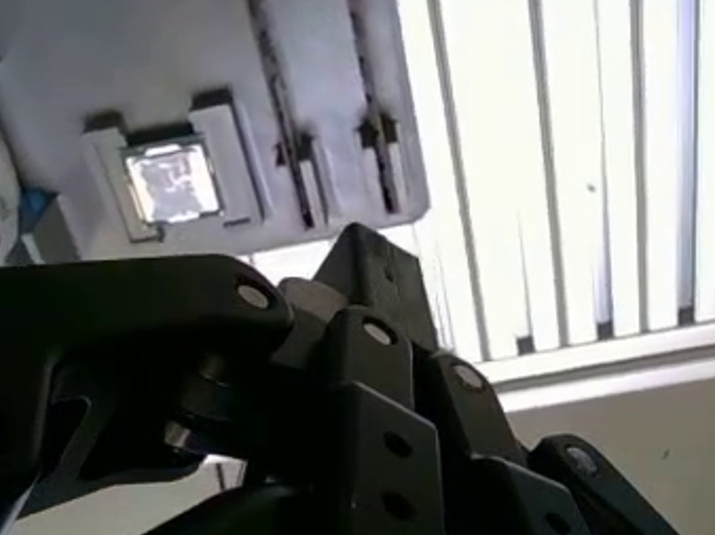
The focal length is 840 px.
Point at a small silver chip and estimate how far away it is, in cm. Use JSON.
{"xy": [172, 174], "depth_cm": 34.8}
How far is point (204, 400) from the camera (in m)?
0.107
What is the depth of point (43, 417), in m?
0.079
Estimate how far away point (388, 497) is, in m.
0.085
